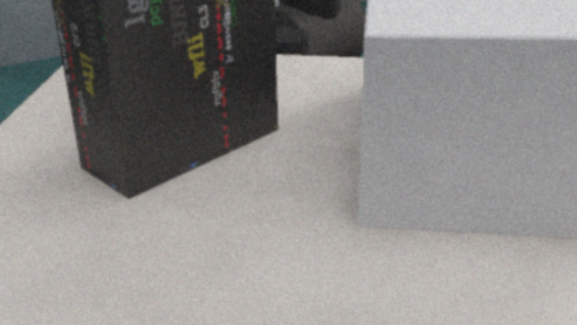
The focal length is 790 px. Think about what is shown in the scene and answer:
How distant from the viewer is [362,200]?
12.08 inches

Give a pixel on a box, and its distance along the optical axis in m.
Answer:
(516,88), 0.277 m

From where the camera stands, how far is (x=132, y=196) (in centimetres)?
33.4

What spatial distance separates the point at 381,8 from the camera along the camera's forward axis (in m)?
0.30

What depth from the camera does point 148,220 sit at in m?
0.32
